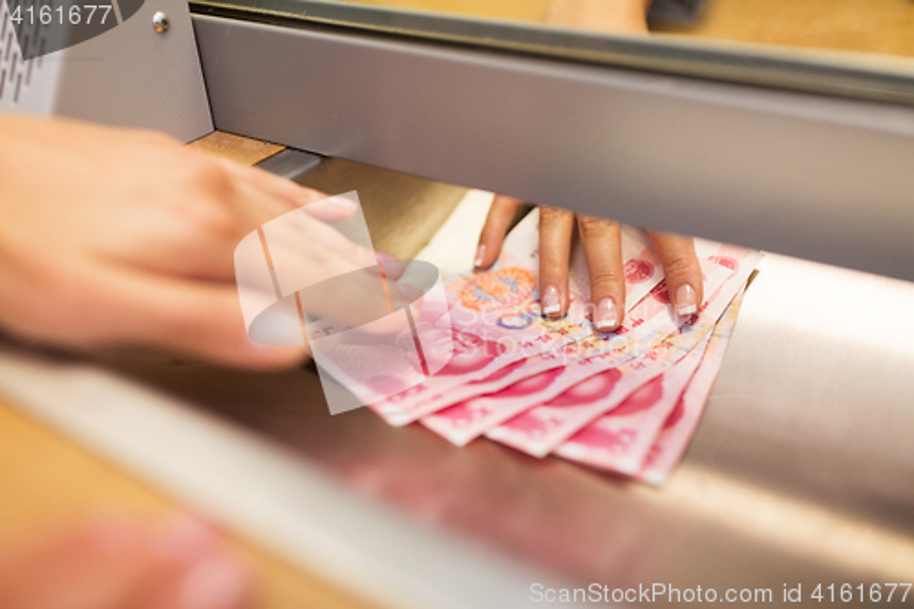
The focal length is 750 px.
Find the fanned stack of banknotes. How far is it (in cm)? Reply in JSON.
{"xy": [578, 361], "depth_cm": 31.2}
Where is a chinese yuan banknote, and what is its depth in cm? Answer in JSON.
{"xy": [587, 366], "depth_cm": 30.8}
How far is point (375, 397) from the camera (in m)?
0.28
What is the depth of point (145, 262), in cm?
25.3
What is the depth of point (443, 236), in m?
0.43
